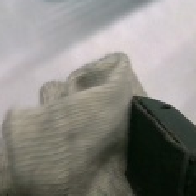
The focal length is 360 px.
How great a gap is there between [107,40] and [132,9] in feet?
0.098

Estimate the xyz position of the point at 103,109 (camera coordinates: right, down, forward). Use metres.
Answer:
(0.001, 0.003, 0.089)

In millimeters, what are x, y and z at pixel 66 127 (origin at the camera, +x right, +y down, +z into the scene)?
(-8, 7, 86)

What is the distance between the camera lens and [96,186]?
90 millimetres

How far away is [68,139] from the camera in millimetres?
86

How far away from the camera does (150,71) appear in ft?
0.582

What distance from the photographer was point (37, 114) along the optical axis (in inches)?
3.43

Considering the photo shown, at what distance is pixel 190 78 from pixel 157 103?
96 millimetres

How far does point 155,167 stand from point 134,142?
12 millimetres

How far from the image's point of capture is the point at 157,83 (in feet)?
0.575

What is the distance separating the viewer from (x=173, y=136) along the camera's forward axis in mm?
80

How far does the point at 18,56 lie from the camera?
15.0cm

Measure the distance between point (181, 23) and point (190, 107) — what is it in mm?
53

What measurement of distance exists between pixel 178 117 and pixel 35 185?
3.7 centimetres

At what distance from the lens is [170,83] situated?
0.179m

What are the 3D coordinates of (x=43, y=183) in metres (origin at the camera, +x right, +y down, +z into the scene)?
(-0.013, 0.020, 0.084)

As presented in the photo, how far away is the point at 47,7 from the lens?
0.172m
